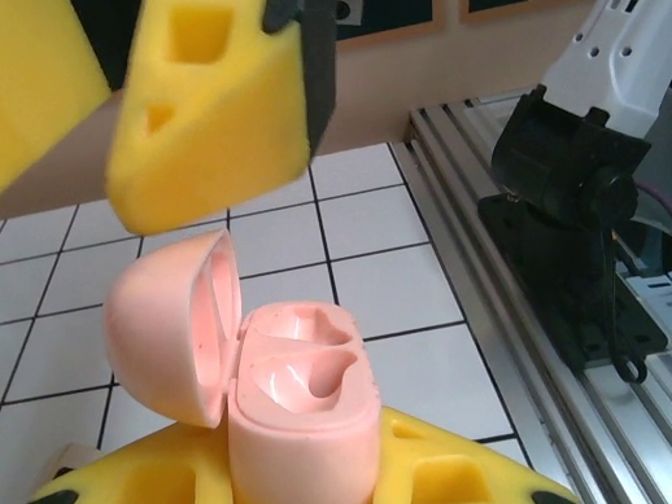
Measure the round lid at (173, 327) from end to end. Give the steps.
True size ~ 2.6 cm
Opposite edges: (168, 245), (179, 420)
Size in pixels = sqrt((179 - 168)**2 + (420 - 245)**2) = 175 px
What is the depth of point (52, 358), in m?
0.468
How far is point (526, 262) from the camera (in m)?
0.426
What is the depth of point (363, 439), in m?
0.062
